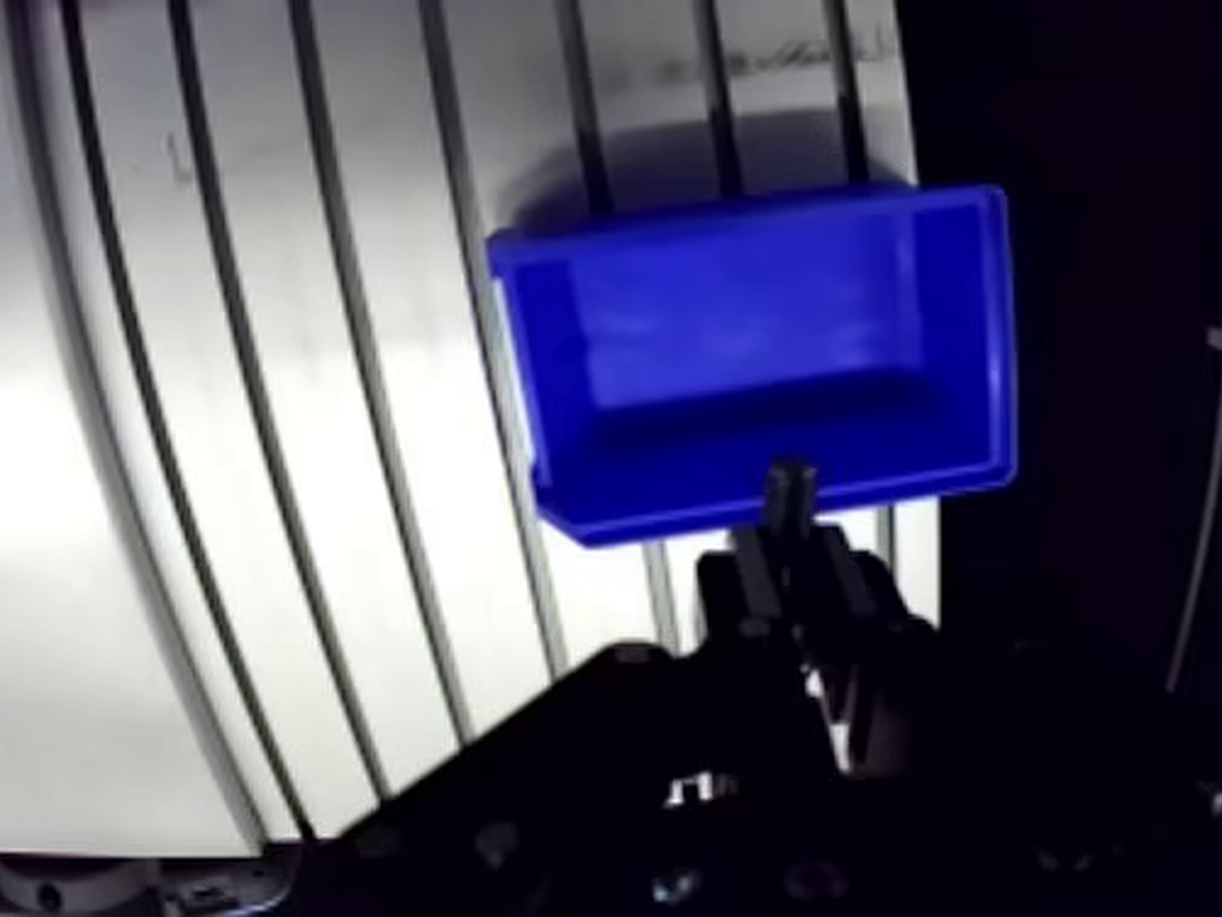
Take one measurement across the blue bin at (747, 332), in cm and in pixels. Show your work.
Physical size ~ 17.0 cm
Edges: (525, 392), (1011, 327)
Size in the image = sqrt((1011 - 525)**2 + (392 - 327)**2) = 490 px
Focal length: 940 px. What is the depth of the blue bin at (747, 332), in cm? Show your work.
Distance from the camera = focal length * physical size / size in the image = 940 * 17.0 / 490 = 32.6 cm
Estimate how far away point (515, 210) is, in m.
0.341
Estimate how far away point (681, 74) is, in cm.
32.5
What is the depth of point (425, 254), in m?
0.345
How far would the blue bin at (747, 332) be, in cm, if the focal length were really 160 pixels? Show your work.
Distance from the camera = focal length * physical size / size in the image = 160 * 17.0 / 490 = 5.6 cm
